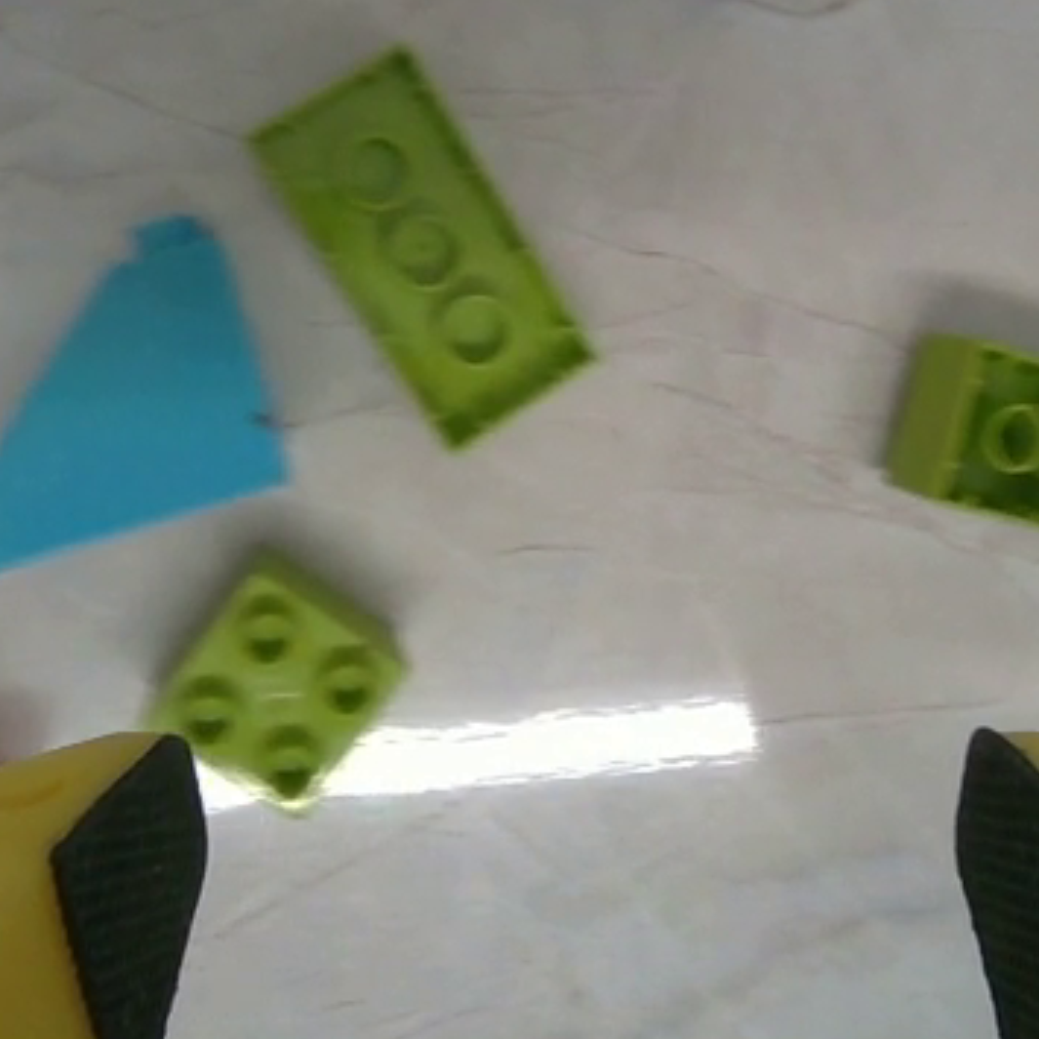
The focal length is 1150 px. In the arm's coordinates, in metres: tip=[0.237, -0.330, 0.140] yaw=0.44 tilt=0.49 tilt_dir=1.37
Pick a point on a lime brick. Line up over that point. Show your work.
Lime brick: at (376, 174)
Where the gripper would land: (372, 516)
Error right in the picture ≈ 0.001 m
Error up in the picture ≈ 0.060 m
Picture right, in the arm's axes = (cos(yaw), sin(yaw)) = (cos(0.44), sin(0.44)) = (0.905, 0.426)
Picture up, in the arm's axes = (-sin(yaw), cos(yaw)) = (-0.426, 0.905)
Move = error right × picture right + error up × picture up = 0.001 × (0.905, 0.426) + 0.060 × (-0.426, 0.905) = (-0.025, 0.055) m
New position = tip + move = (0.237, -0.330) + (-0.025, 0.055) = (0.212, -0.275) m
Distance to move = √((-0.025)² + 0.055²) = 0.060 m
Lined up before the move (within 0.02 m)? 0.060 ≥ 0.02, so no
